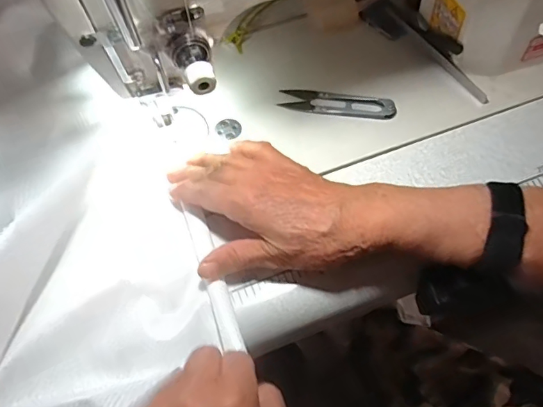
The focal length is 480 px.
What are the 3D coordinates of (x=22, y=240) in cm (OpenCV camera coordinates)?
(-14.7, 2.2, 29.7)

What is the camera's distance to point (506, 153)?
0.383m

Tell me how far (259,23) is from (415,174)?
21.6 centimetres

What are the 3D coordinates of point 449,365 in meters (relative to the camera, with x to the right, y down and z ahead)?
(0.186, 0.168, 0.490)

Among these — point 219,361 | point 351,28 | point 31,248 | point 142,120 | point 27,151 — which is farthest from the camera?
point 351,28

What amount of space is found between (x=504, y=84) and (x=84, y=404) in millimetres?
405

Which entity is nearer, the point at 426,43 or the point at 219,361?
the point at 219,361

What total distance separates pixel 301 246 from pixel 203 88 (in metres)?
0.116

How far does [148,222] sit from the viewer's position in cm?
36.9

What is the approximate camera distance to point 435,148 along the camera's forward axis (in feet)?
1.283

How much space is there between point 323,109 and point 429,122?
0.092m

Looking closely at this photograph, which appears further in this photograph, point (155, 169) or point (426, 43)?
point (426, 43)

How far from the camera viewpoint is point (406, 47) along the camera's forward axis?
442mm

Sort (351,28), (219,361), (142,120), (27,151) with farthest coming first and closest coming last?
(351,28)
(142,120)
(27,151)
(219,361)

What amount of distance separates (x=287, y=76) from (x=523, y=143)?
21.1 centimetres

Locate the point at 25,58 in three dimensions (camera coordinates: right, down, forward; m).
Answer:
(-0.180, -0.107, 0.368)

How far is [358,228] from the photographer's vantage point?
1.021 feet

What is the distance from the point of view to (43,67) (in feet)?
1.232

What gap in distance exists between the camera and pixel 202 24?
0.291 metres

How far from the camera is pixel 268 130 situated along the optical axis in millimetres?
421

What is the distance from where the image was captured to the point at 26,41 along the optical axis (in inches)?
14.41

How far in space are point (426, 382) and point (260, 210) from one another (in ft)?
1.007

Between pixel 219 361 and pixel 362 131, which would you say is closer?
pixel 219 361
